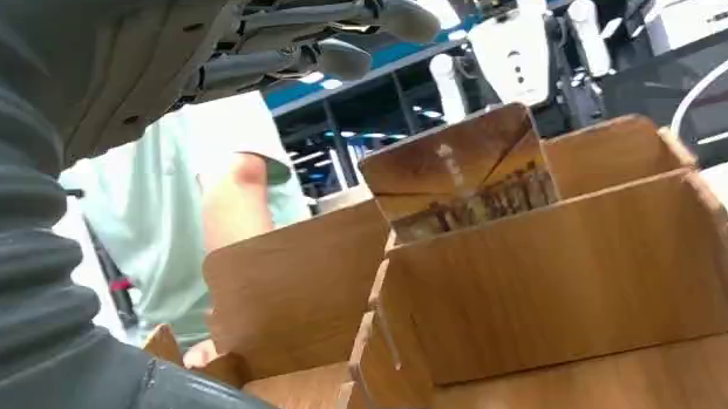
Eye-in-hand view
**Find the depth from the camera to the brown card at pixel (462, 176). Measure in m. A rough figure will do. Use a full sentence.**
Relative to the camera, the brown card at pixel (462, 176) sits at a depth of 0.15 meters.

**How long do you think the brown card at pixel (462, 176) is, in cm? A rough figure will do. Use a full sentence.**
The maximum extent of the brown card at pixel (462, 176) is roughly 5 centimeters.

